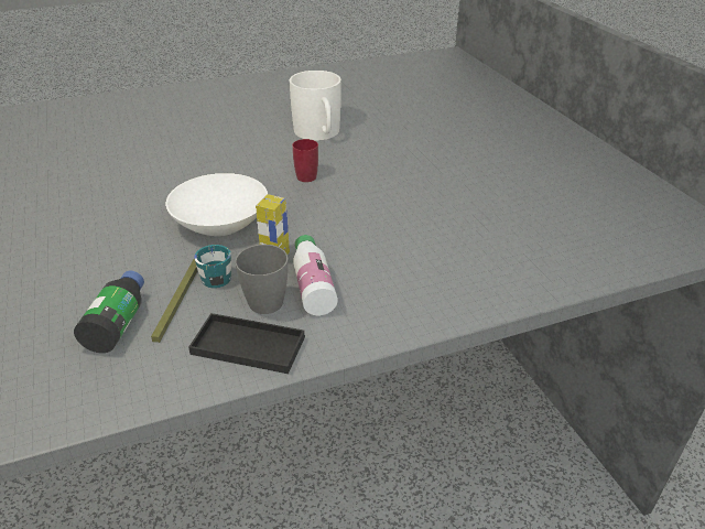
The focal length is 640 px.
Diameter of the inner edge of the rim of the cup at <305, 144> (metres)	0.043 meters
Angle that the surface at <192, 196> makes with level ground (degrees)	49°
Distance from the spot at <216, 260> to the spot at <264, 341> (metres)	0.172 meters
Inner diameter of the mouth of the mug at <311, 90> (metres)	0.092 meters
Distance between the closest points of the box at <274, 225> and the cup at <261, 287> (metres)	0.052 meters
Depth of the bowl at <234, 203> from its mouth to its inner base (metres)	0.044 meters
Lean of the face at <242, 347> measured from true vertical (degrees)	90°
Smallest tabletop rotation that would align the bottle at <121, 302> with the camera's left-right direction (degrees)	82°
